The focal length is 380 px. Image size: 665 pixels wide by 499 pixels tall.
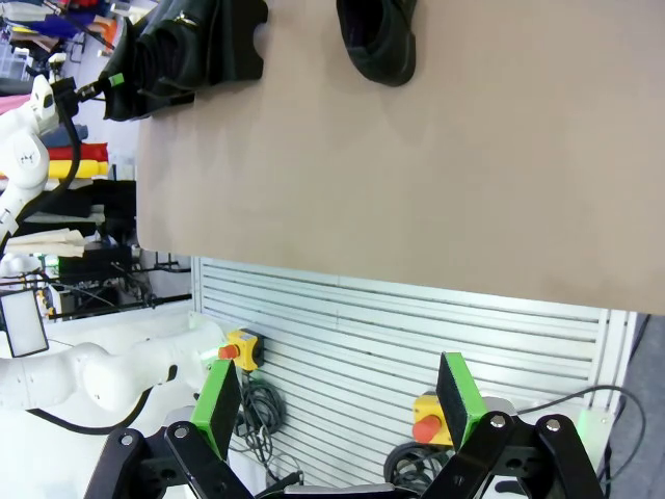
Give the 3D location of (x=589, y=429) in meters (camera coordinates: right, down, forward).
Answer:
(0.395, 0.265, 0.442)

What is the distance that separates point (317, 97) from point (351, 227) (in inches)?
8.34

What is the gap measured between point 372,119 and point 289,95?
172 millimetres

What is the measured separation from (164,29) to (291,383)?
782mm

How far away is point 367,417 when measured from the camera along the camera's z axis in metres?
0.719

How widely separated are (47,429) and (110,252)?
2255 millimetres

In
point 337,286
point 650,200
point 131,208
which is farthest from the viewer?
point 131,208

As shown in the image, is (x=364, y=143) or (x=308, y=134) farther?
(x=308, y=134)

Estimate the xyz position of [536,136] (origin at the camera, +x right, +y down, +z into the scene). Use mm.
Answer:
(232, -137, 372)

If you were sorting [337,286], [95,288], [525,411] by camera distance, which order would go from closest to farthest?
[525,411], [337,286], [95,288]

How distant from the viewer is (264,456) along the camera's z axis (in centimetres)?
88.8

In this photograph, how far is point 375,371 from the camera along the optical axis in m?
0.700

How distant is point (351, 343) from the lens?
727 mm

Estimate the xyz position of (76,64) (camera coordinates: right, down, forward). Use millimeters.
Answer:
(-3830, -2875, 4195)

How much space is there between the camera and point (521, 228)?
396 mm

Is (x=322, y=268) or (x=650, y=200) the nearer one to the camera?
(x=650, y=200)

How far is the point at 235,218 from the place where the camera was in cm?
69.2

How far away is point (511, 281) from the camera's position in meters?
0.408

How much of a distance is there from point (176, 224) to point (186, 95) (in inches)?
11.69

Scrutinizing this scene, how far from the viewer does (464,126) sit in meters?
0.423

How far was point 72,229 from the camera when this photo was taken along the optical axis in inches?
64.51

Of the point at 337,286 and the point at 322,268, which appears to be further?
the point at 337,286

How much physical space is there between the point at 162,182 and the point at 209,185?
20.9 centimetres
